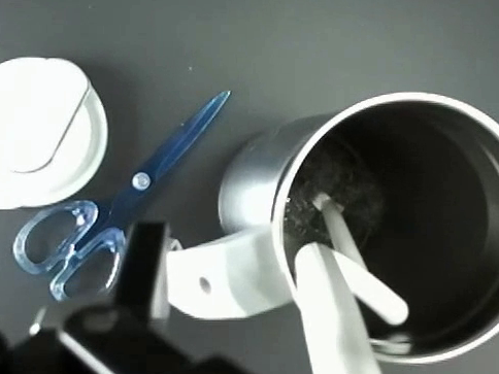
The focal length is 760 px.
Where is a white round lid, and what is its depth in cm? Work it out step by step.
Position in the image: (29, 122)
Opposite edges: (10, 60), (51, 203)
Apparent size = √((51 - 10)² + (203 - 60)²) = 149 px
True size ≈ 8.8 cm
Depth = focal length · true size / apparent size = 760 · 8.8 / 149 = 44.9 cm
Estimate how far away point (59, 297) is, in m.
0.455
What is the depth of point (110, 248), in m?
0.457
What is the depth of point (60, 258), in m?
0.456
